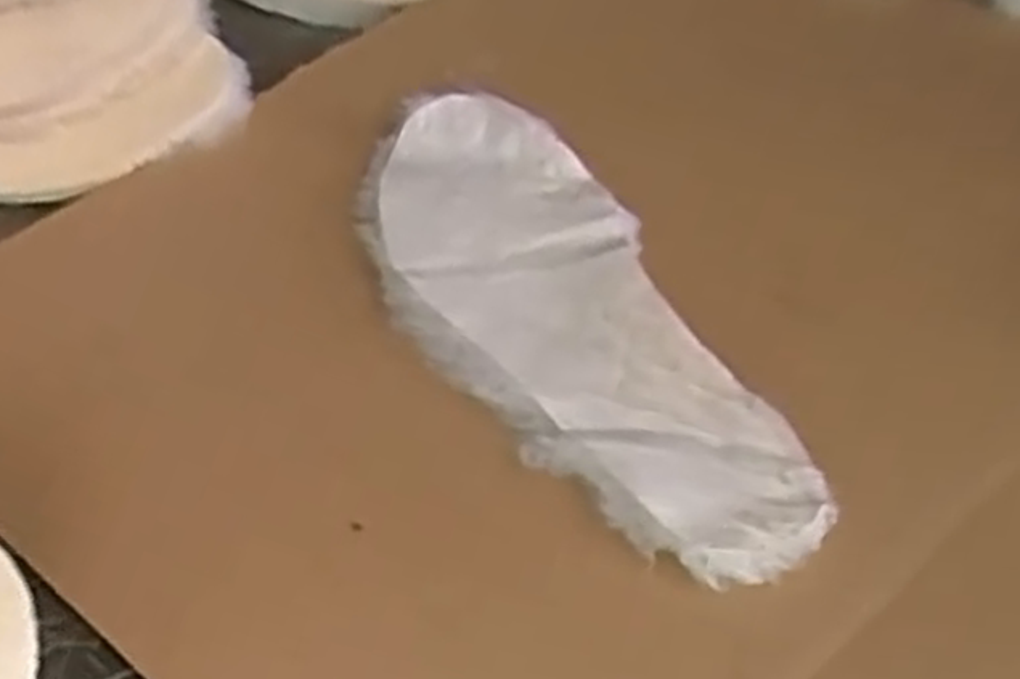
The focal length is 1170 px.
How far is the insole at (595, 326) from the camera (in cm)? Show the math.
Opposite edges: (395, 125), (799, 564)
Real span ≈ 23.6 cm
Span in the image = √((799 − 395)² + (564 − 125)²) = 597 px
Depth = focal length × real span / span in the image = 1170 × 23.6 / 597 = 46.3 cm
